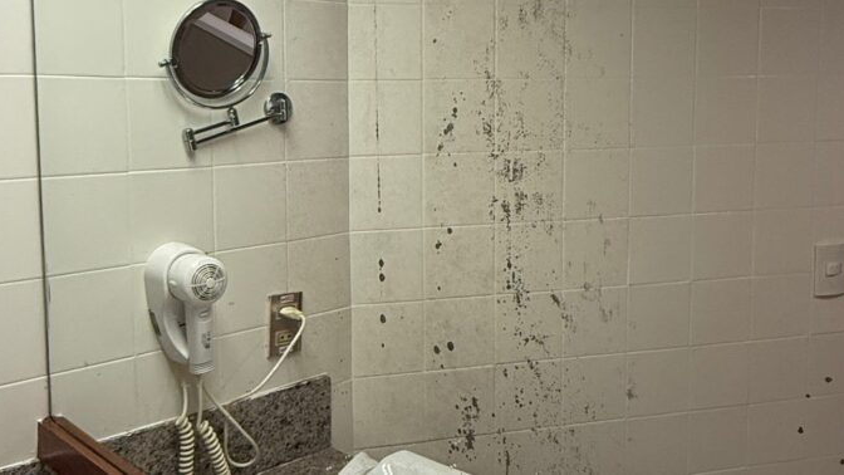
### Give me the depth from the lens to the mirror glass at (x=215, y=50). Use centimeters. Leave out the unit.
188.2

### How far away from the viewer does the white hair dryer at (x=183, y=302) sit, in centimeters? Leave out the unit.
184.0

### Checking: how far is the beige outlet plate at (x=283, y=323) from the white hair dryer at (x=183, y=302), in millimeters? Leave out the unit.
247

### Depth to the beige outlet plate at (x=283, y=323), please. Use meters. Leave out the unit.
2.043

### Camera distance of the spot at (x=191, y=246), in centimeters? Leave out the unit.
189.2

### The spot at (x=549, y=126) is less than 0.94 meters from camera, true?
No.

